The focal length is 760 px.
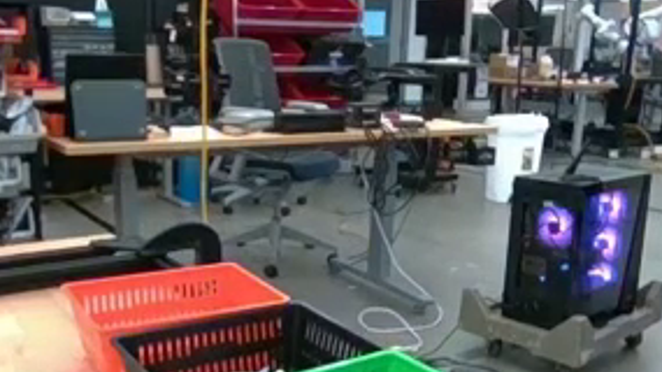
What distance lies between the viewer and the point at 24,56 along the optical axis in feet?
7.50

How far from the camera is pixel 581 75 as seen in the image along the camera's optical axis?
17.427ft

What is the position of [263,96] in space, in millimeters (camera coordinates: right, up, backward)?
(-304, 387, -3380)

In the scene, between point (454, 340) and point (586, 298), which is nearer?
point (586, 298)

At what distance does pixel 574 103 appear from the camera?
5372 millimetres

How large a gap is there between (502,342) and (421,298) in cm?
46.2

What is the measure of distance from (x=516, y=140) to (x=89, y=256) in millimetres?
3992

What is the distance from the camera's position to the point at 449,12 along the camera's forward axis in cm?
507.4

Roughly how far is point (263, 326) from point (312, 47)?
4.39m

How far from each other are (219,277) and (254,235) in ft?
9.67

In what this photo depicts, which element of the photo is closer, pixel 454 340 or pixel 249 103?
pixel 454 340

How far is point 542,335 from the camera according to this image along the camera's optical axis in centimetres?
247.5

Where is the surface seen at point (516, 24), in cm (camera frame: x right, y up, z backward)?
(121.1, 104.6, -520.6)

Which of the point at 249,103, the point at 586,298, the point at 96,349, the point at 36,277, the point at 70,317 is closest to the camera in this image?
the point at 96,349

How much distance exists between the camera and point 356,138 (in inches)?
108.49

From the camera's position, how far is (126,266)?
0.78 m

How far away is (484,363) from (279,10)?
9.254ft

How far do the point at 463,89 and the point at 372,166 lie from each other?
2123 millimetres

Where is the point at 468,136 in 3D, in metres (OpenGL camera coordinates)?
(0.555, 0.196, -3.179)

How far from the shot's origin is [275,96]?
3440mm

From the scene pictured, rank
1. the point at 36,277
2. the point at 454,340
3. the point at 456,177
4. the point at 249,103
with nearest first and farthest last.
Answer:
the point at 36,277 → the point at 454,340 → the point at 249,103 → the point at 456,177

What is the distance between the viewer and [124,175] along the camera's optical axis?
254.3cm

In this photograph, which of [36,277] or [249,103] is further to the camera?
[249,103]
